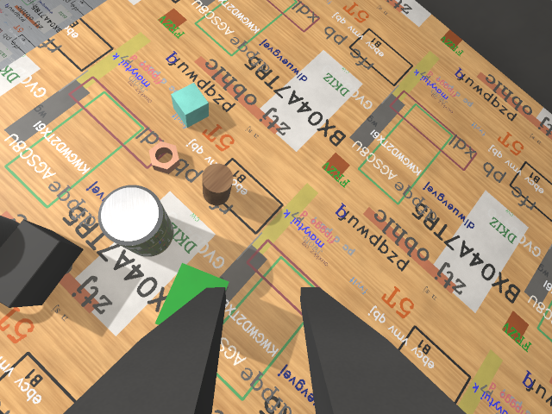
The spot at (x=510, y=297) closer than 40 centimetres to the lens? Return JSON.
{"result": false}
The nut at pixel (x=160, y=150) is how far from the cylinder at pixel (x=216, y=184)? I need it in centimeters. Return JSON.
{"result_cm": 11.8}
Work out how far the cylinder at pixel (x=216, y=184) is from the camera's viewpoint. I need it in centimeters. Return JSON.
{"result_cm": 42.2}
i need the depth for the can at pixel (x=135, y=221)
I need it in centimeters. Return JSON.
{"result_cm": 33.6}
